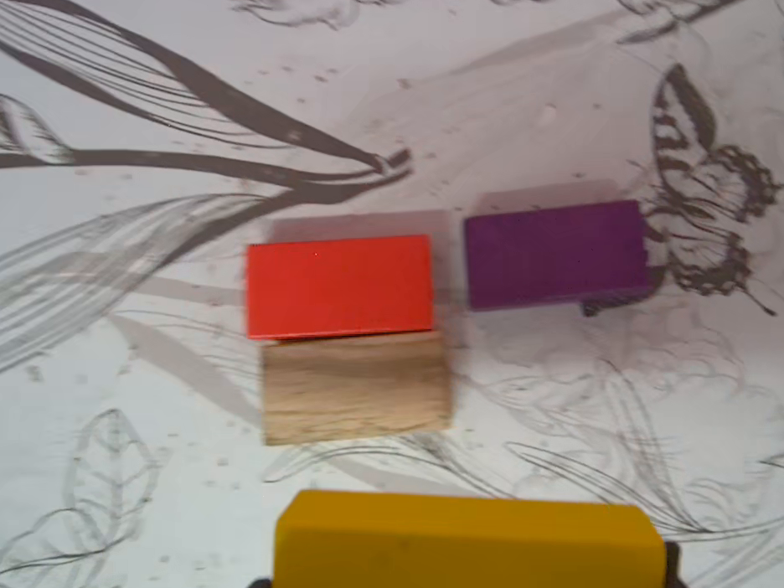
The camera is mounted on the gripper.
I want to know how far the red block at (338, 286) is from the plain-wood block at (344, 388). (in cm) 3.0 cm
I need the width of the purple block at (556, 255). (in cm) 2.9 cm
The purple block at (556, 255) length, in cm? 5.8 cm
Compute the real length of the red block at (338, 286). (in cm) 6.0 cm
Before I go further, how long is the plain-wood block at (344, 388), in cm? 5.9 cm
